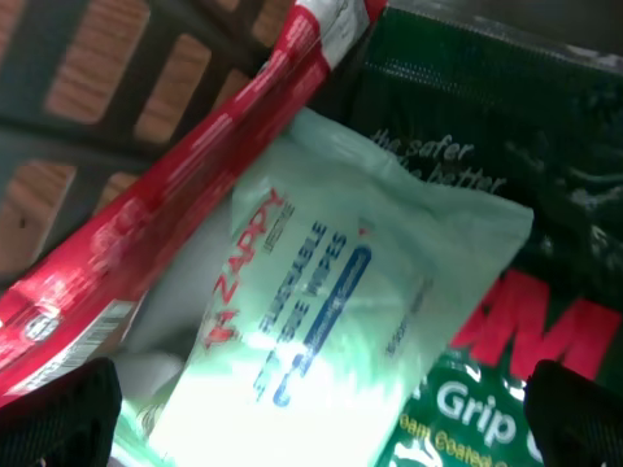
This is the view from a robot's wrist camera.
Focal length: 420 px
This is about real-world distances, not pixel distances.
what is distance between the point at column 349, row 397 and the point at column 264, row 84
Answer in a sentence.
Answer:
My estimate is 84 millimeters.
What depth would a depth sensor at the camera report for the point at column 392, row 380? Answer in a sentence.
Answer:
The depth is 111 millimeters.
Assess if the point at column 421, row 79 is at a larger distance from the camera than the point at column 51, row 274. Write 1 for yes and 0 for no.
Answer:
1
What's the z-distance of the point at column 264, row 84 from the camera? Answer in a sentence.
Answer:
I'd estimate 106 millimeters.
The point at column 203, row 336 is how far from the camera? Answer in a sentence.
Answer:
I'd estimate 112 millimeters.
